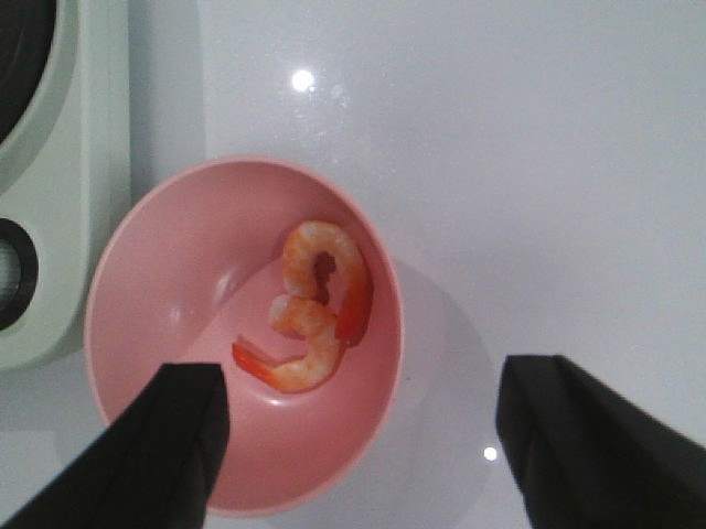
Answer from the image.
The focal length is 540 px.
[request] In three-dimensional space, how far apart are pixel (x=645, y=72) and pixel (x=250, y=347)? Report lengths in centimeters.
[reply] 21 cm
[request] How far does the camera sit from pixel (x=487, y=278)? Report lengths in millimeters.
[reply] 242 mm
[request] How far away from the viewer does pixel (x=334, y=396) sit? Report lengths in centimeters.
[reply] 24 cm
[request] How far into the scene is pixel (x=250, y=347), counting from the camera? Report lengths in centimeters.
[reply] 26 cm
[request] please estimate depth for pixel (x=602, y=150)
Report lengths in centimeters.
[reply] 24 cm
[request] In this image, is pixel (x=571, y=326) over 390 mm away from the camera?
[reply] no
